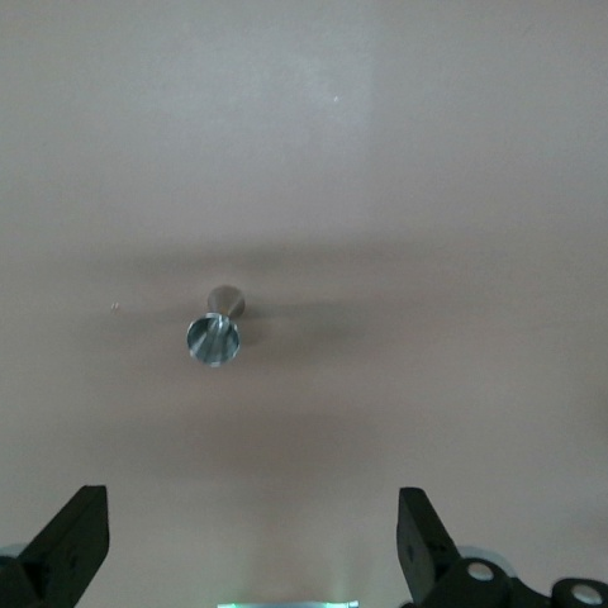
Question: What do the fingertips have to move, sideways, up/down and forward/back, to reach the jigger @ (213, 338) in cm? Reply in plain English.
Answer: Shift 5.7cm to the left, 1.1cm up and 28.0cm forward.

